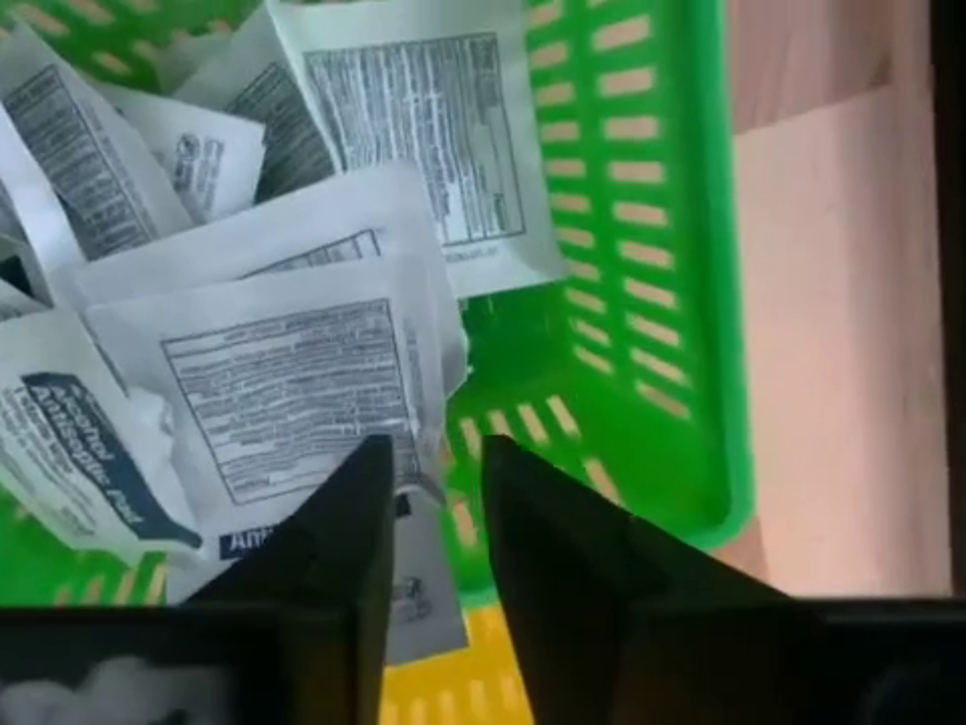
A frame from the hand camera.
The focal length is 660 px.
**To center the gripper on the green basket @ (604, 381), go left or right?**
Right.

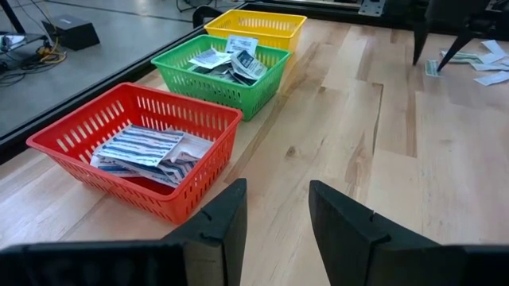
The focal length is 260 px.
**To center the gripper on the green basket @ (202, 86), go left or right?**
Left.

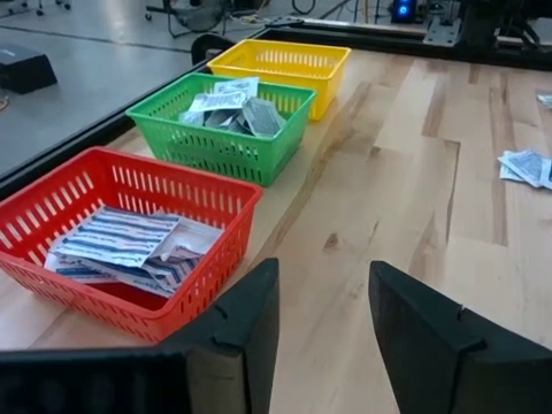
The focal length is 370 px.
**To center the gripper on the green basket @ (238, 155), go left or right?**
Left.

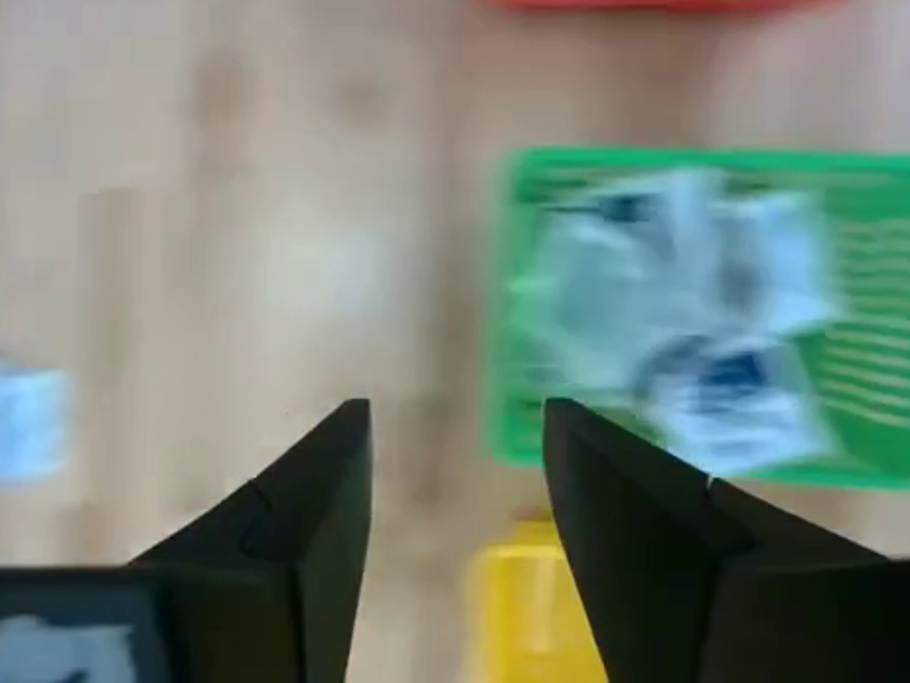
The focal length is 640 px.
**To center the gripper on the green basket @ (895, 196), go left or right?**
Right.

